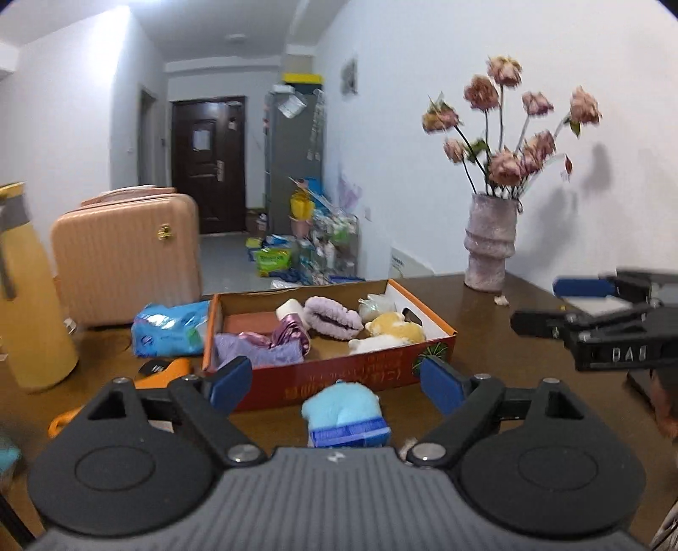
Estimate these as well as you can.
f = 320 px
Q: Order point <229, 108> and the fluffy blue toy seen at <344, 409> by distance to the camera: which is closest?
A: The fluffy blue toy seen at <344, 409>
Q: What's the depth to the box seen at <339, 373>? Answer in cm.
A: ~36.7 cm
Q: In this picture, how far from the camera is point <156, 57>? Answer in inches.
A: ~105.6 in
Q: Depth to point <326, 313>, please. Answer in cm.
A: ~51.0 cm
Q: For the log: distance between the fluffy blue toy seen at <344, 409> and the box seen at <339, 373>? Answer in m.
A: ~0.051 m
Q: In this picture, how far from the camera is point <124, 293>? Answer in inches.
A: ~19.3 in
